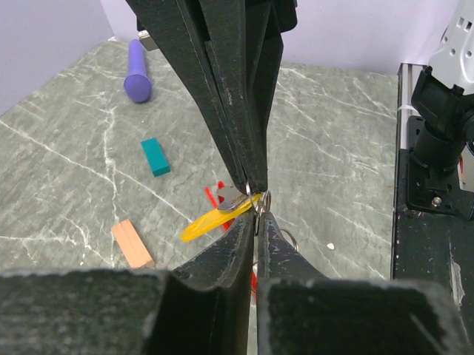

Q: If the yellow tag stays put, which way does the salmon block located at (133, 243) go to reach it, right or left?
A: right
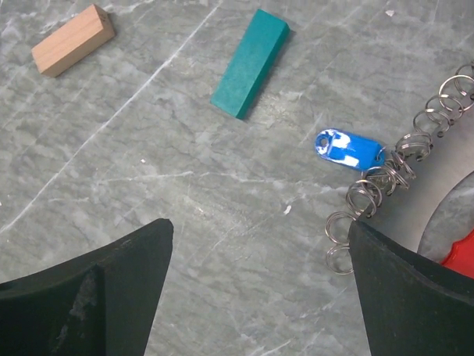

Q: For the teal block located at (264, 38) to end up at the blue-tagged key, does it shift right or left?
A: right
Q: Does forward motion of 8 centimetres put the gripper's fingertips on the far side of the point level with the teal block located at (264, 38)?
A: no
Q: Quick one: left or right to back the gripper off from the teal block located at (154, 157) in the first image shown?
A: right
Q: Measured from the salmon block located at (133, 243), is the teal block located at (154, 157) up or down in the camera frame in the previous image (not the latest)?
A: up
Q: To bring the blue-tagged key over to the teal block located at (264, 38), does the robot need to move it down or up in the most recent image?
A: up
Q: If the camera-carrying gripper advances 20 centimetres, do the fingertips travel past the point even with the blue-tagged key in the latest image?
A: yes
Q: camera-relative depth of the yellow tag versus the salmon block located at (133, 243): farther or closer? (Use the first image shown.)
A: closer
